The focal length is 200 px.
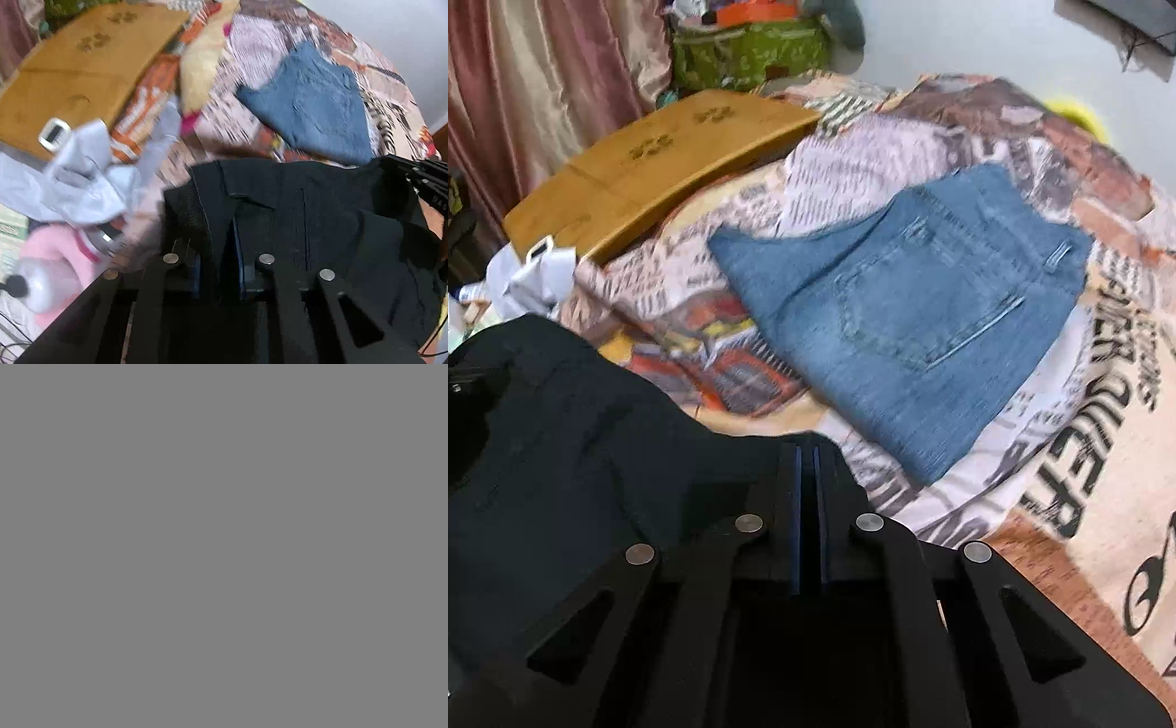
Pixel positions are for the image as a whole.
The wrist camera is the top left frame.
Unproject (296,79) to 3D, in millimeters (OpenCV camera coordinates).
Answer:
(141, -195, 324)

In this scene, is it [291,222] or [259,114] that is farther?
[259,114]

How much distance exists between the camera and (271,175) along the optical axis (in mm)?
158

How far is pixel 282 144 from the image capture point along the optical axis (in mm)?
262

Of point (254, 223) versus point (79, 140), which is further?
point (79, 140)

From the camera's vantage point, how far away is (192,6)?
0.486 metres

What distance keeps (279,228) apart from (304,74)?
330 mm

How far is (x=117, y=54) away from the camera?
0.270m

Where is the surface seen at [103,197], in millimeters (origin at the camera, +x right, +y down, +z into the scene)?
(-151, 22, 215)

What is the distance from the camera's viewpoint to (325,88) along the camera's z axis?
0.329 metres

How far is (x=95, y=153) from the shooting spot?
7.98 inches

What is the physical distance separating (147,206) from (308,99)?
31.2 centimetres

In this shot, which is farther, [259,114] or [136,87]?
[136,87]

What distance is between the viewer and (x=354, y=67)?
0.426m

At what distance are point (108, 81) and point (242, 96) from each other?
0.700ft

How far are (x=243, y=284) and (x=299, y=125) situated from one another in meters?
0.263

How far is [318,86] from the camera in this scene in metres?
0.328

